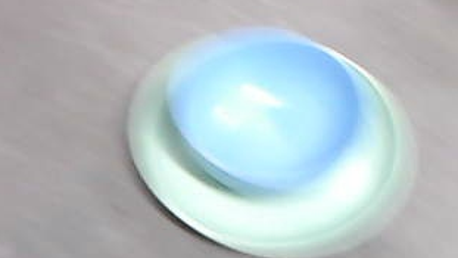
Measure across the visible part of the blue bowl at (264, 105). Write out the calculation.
Actual size ≈ 13.9 cm
Edges: (170, 110), (361, 110)
Size in the image = 361 − 170 = 191 px
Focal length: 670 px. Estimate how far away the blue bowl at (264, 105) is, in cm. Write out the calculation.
Depth = focal length × actual size / size in the image = 670 × 13.9 / 191 = 48.8 cm
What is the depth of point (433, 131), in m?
0.553
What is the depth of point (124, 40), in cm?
54.9
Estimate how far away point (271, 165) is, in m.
0.496
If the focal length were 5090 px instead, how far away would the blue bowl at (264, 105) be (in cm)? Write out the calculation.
Depth = focal length × actual size / size in the image = 5090 × 13.9 / 191 = 370.4 cm
